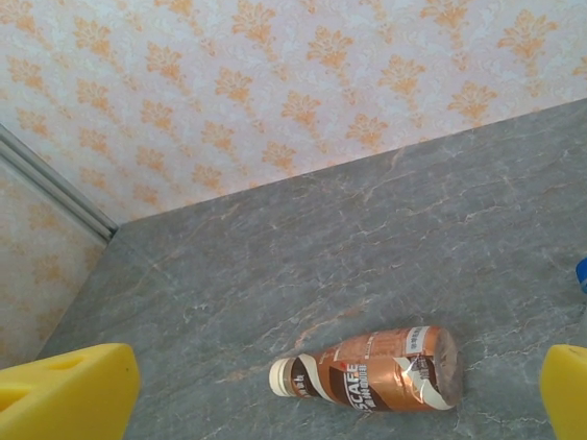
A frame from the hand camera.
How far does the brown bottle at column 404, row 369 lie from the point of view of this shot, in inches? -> 11.2
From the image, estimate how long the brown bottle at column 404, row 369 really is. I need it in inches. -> 6.5
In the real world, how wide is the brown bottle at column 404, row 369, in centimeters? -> 5.4
